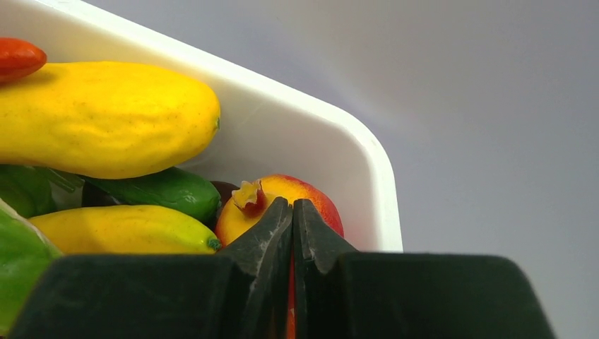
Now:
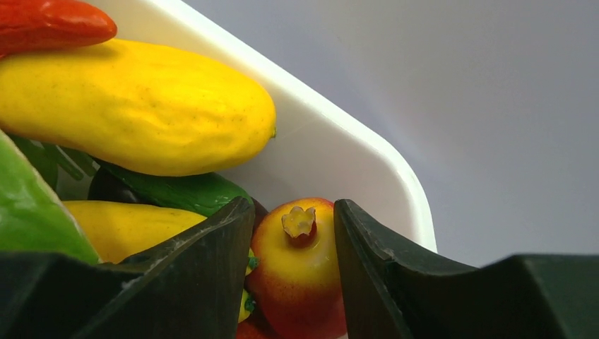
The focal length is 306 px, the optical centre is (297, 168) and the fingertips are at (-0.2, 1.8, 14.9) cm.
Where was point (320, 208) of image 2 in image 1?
[272, 181]
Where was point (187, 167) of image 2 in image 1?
[136, 167]
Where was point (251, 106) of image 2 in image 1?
[185, 102]
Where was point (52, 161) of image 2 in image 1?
[43, 178]
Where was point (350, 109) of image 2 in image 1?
[301, 86]
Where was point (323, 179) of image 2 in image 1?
[290, 156]
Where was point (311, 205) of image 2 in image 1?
[264, 182]
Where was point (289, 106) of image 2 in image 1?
[238, 94]
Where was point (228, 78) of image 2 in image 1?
[161, 80]
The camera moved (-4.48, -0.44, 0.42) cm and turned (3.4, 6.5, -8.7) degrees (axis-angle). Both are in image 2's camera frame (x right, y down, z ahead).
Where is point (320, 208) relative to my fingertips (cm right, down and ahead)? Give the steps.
In image 1: (272, 181)
Lens distortion: small
With the camera's turn undone = (272, 181) rotated by (-3.4, -6.5, 8.7) degrees = (233, 193)
Parallax in x = 233 - 320 = -87 px
Pixels from centre = 233 - 297 = -64 px
Depth = (focal length · move right - pixels from centre · move ahead) / parallax = (306 · (-4.48) - (-64) · 0.42) / (-87) = (-1370.88 - (-26.88)) / (-87) = -1344 / (-87) = 15.4 cm
Right of the camera = (x - centre x) · depth / focal length = (320 - 297) · 15.4 / 306 = 1.2 cm
Down from the camera = (y - centre y) · depth / focal length = (208 - 168) · 15.4 / 306 = 2.0 cm
Offset = (right, down, depth) - fingertips = (1.2, 2.0, 15.4) - (-0.2, 1.8, 14.9) = (1.4, 0.2, 0.5) cm
Between the fingers? yes
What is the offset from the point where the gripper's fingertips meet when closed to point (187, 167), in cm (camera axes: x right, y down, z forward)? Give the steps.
In image 1: (136, 167)
Lens distortion: small
With the camera's turn undone = (136, 167) rotated by (-3.4, -6.5, 8.7) degrees = (90, 157)
Parallax in x = 90 - 187 = -97 px
Pixels from centre = 90 - 297 = -207 px
Depth = (focal length · move right - pixels from centre · move ahead) / parallax = (306 · (-4.48) - (-207) · 0.42) / (-97) = (-1370.88 - (-86.94)) / (-97) = -1283.94 / (-97) = 13.2 cm
Right of the camera = (x - centre x) · depth / focal length = (187 - 297) · 13.2 / 306 = -4.7 cm
Down from the camera = (y - centre y) · depth / focal length = (167 - 168) · 13.2 / 306 = 0.0 cm
Offset = (right, down, depth) - fingertips = (-4.7, 0.0, 13.2) - (-0.2, 1.8, 14.9) = (-4.5, -1.8, -1.7) cm
Between the fingers? no
